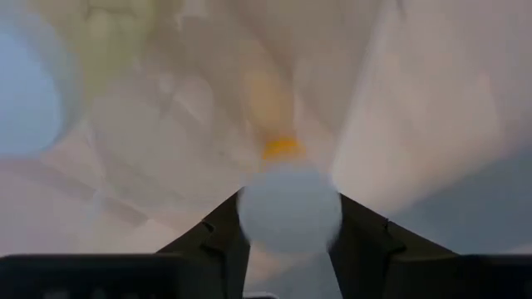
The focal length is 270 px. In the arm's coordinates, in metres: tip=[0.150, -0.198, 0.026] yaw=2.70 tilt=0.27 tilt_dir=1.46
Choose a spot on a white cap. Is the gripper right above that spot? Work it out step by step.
White cap: pixel (289, 207)
Where the gripper would land: (278, 148)
Offset right in the image ≈ -0.007 m (measured parallel to the ground, though from here the point appears right of the landing spot)
Offset up in the image ≈ 0.023 m (measured parallel to the ground, though from here the point appears below the landing spot)
Image right, in the arm's axes = (cos(yaw), sin(yaw)) = (cos(2.70), sin(2.70)) = (-0.904, 0.427)
Image up, in the arm's axes = (-sin(yaw), cos(yaw)) = (-0.427, -0.904)
Move = offset right × image right + offset up × image up = -0.007 × (-0.904, 0.427) + 0.023 × (-0.427, -0.904) = (-0.003, -0.024) m
New position = tip + move = (0.150, -0.198) + (-0.003, -0.024) = (0.147, -0.222) m
Length of the move = √((-0.003)² + (-0.024)²) = 0.024 m
Lined up (within 0.02 m)? 0.024 ≥ 0.02, so no
